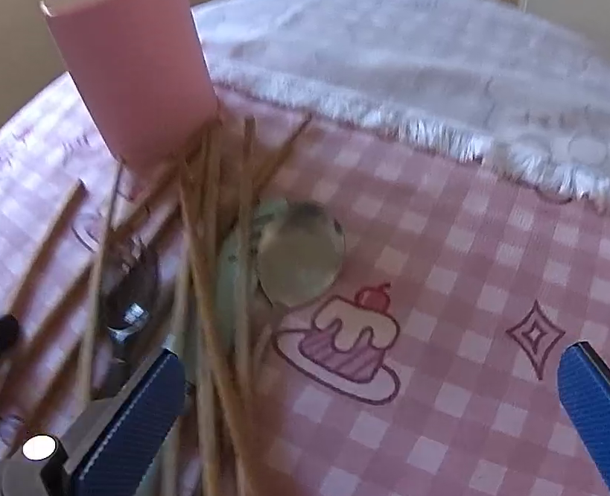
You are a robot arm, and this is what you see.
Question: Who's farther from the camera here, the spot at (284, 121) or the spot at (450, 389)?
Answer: The spot at (284, 121).

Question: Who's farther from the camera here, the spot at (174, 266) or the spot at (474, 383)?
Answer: The spot at (174, 266).

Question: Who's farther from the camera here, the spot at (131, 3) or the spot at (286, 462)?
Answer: The spot at (131, 3).

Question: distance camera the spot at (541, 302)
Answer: ~18.0 centimetres.

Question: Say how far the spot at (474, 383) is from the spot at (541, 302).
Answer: ~4.8 centimetres.

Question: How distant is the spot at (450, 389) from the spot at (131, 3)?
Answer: ~22.5 centimetres.

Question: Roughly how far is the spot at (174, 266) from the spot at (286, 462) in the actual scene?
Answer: ~10.7 centimetres.

